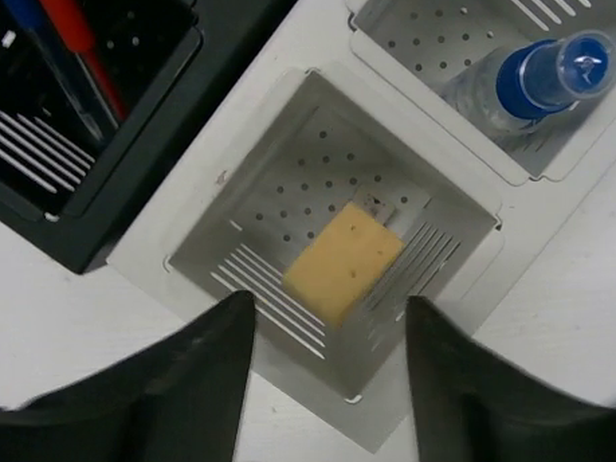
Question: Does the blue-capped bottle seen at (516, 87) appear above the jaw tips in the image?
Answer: yes

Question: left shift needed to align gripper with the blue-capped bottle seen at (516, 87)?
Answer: no

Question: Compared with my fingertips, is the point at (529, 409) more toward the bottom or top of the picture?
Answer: bottom

